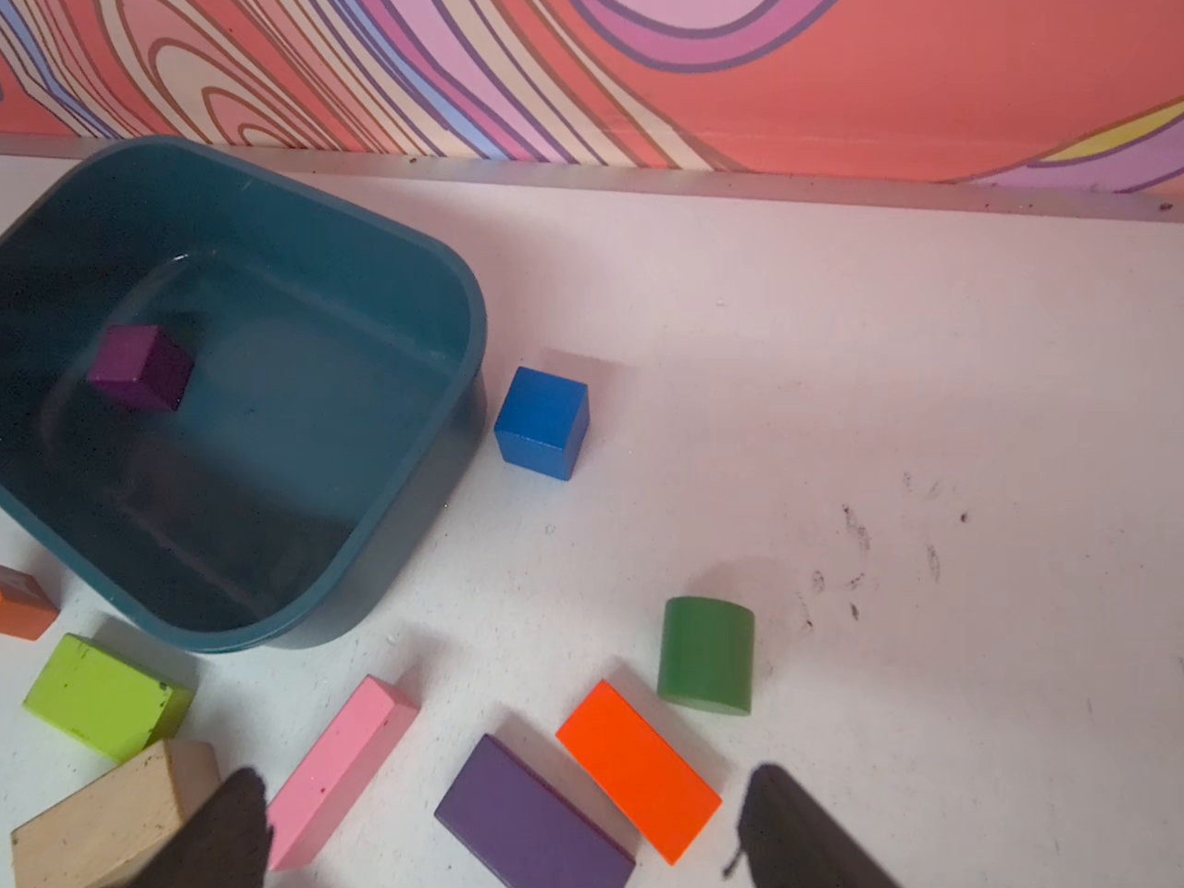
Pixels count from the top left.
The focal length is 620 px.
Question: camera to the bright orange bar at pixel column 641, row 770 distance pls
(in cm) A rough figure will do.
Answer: 21 centimeters

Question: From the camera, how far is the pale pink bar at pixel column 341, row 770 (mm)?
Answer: 210 millimeters

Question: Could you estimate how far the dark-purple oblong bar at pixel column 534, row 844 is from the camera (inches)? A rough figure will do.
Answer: 8 inches

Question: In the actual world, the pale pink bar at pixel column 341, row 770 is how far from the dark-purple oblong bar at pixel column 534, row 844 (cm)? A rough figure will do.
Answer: 7 centimeters

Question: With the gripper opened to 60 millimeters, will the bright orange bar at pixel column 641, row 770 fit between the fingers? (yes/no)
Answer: yes

